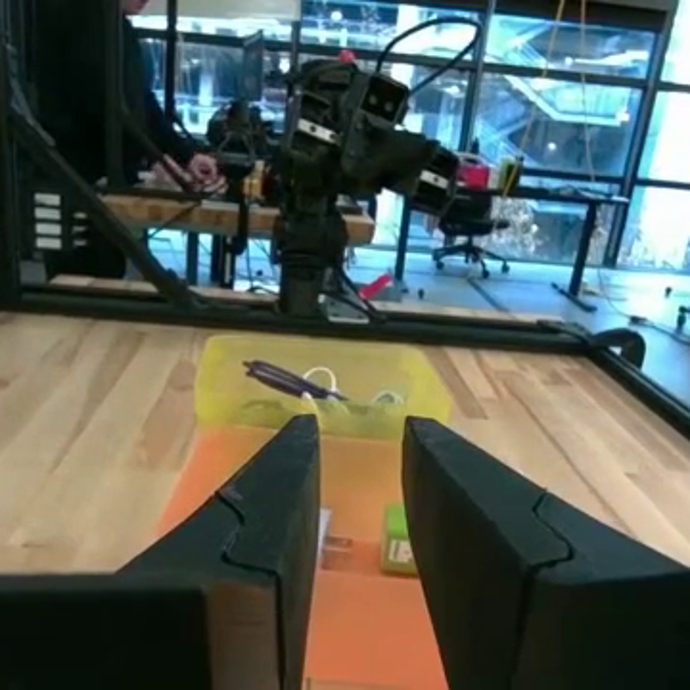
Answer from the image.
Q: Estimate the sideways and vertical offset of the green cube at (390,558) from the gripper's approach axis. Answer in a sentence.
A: To center the green cube at (390,558) on the tool axis, the gripper moves 1.4 inches right and 7.6 inches down.
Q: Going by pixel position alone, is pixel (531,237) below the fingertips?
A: No.
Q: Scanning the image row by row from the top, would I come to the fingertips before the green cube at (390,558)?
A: Yes.
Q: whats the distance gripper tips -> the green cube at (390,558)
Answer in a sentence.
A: The green cube at (390,558) lies roughly 11.1 inches from the fingertips.
